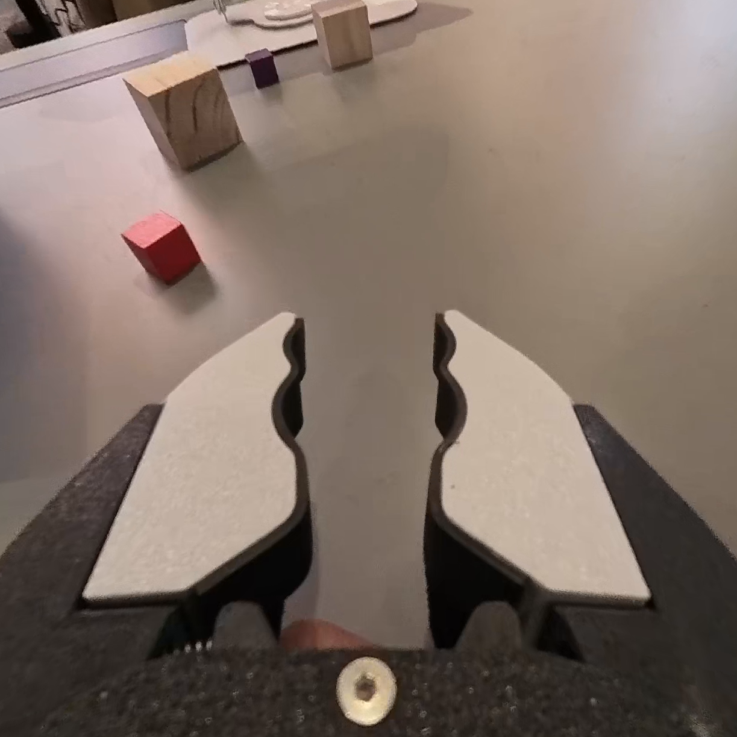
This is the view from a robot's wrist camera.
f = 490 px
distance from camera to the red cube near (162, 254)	25.4 centimetres
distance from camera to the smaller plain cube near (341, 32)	38.6 centimetres
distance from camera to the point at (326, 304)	23.7 centimetres
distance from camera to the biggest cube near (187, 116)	31.9 centimetres
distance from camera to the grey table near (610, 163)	27.0 centimetres
